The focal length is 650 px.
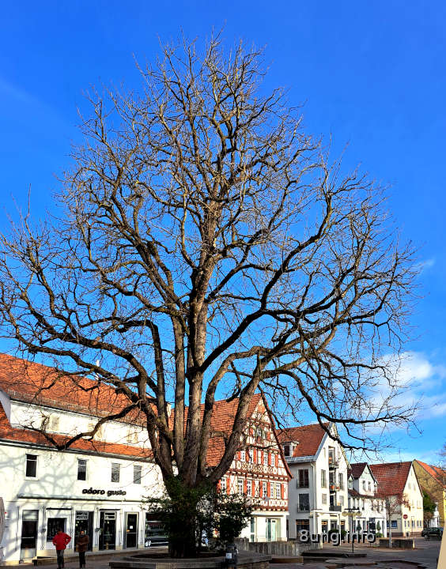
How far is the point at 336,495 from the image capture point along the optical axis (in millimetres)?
69500

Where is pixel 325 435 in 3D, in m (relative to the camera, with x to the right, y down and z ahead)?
(10.52, 15.48, 66.38)

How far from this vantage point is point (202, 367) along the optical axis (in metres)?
18.9

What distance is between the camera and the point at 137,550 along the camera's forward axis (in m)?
39.7

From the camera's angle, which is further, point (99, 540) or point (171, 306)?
point (99, 540)

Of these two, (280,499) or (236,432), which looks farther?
(280,499)

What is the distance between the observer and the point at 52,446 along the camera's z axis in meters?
33.9

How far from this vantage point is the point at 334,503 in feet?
226

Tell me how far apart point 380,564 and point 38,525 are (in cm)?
1732

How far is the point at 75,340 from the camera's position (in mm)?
17266

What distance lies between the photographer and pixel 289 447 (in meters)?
65.9

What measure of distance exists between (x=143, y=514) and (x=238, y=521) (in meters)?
25.1

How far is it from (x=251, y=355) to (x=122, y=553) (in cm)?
2371

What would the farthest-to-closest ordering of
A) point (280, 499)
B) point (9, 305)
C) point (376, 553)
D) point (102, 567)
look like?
point (280, 499) > point (376, 553) > point (102, 567) > point (9, 305)

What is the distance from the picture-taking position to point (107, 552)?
123 ft

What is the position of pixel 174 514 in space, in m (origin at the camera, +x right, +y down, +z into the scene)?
(-1.32, 6.26, 17.55)

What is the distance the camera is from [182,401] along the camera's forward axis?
1973 centimetres

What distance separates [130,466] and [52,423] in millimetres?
7635

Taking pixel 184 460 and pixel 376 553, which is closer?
pixel 184 460

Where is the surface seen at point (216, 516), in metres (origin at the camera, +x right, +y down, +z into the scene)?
(-0.19, 6.66, 18.53)

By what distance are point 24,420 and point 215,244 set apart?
19.8 m

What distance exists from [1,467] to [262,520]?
2851 cm

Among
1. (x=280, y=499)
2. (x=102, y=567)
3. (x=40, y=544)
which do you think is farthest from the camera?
(x=280, y=499)
